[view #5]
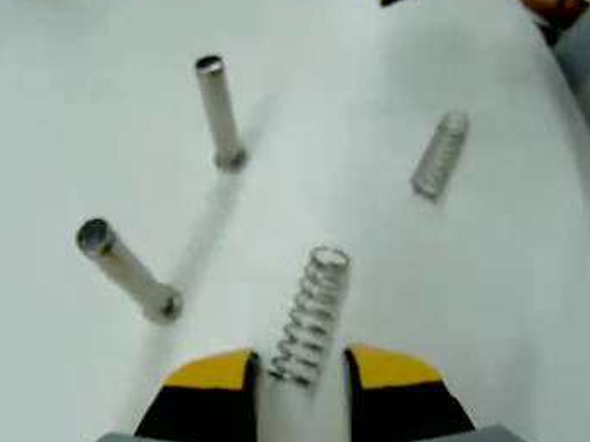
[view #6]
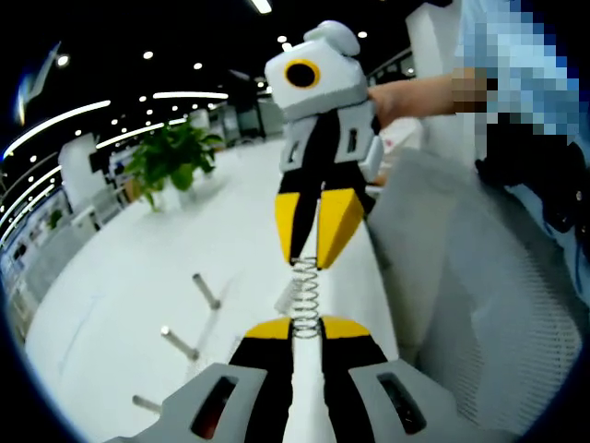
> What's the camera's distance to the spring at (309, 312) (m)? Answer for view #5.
0.134 m, roughly.
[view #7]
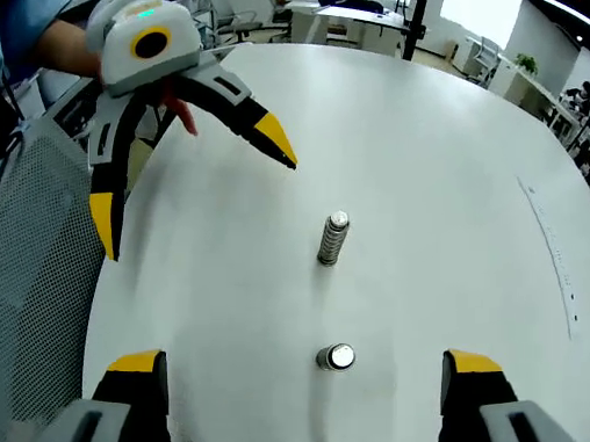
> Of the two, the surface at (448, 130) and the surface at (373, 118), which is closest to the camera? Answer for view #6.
The surface at (373, 118) is closer to the camera.
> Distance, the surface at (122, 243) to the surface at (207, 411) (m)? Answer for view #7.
Best guess: 0.176 m.
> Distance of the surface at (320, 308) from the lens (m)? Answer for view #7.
Somewhere near 0.177 m.
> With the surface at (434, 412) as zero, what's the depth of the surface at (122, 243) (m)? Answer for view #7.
That's about 0.080 m.
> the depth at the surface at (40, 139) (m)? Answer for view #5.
I'd estimate 0.193 m.
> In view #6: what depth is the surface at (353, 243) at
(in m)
About 0.308 m.
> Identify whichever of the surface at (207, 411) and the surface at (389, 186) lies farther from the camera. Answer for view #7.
It would be the surface at (389, 186).
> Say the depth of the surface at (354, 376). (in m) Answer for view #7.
Somewhere near 0.147 m.
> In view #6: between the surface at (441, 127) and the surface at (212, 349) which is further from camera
The surface at (441, 127) is further away.
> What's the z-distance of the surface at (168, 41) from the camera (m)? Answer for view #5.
0.245 m or so.
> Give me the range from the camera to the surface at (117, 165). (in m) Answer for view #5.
It's 0.178 m away.
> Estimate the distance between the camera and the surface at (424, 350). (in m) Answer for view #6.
About 0.143 m from the camera.
